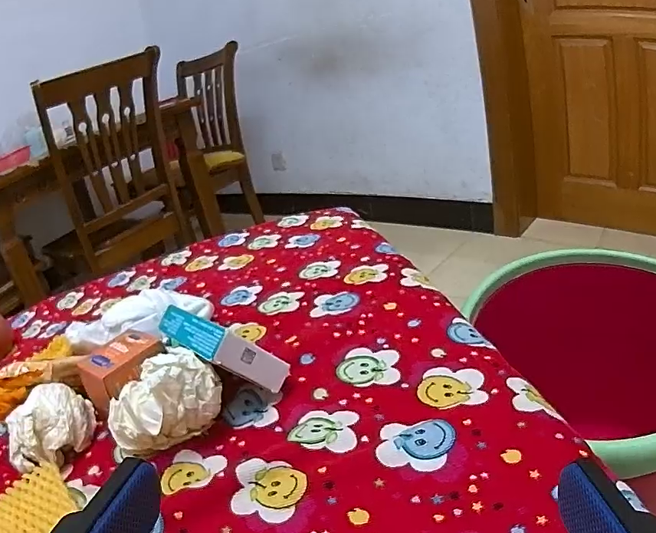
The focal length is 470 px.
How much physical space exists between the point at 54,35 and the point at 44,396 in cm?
268.6

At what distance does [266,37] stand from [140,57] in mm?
978

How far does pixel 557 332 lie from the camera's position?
1.386 feet

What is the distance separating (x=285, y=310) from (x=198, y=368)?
0.13 metres

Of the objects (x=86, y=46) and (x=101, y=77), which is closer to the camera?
(x=101, y=77)

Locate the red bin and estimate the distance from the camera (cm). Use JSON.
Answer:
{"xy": [612, 353], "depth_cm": 41.3}

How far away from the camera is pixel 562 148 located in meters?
1.64

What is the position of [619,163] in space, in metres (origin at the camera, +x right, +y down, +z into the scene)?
(1.073, -0.418, 1.507)

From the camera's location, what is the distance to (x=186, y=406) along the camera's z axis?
0.23 m

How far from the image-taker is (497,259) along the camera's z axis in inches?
62.19

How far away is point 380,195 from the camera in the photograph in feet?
6.71

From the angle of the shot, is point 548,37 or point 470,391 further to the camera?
point 548,37

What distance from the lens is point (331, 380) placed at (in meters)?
0.27

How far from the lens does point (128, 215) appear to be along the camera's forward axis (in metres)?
1.43

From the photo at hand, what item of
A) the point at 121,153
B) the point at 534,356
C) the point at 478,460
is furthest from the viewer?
the point at 121,153

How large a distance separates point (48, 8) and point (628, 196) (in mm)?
2989

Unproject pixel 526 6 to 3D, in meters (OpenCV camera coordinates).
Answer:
(0.708, -0.997, 1.469)

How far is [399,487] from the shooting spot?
0.628 ft
